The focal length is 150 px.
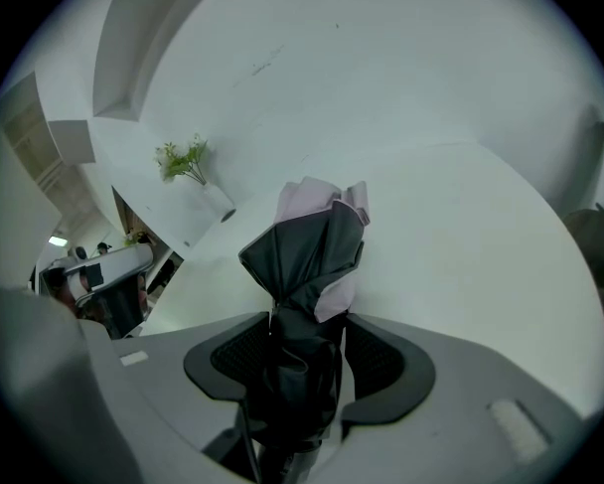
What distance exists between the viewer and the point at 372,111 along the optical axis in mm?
220

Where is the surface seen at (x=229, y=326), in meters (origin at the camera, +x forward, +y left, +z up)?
(0.076, 0.042, -0.049)

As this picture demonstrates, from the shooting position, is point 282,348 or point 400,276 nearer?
point 282,348

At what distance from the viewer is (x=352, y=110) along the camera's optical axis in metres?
0.231

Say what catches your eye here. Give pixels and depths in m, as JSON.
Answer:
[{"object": "folded umbrella", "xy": [310, 257], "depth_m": 0.101}]

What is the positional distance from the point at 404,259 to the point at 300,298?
4.14 inches

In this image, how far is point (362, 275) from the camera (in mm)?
137

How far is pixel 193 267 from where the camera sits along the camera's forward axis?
338mm

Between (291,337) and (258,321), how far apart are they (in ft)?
0.078

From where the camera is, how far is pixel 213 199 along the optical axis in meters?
0.467

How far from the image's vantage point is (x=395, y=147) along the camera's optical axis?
0.256m

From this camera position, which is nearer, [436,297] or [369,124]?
[436,297]

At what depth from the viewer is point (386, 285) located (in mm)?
119

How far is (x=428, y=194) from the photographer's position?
0.158 m

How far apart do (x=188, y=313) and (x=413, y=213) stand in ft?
1.268

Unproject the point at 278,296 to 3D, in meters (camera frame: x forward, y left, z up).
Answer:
(0.100, 0.016, -0.038)

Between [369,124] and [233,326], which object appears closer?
[233,326]

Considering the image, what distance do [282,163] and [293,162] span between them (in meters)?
0.032
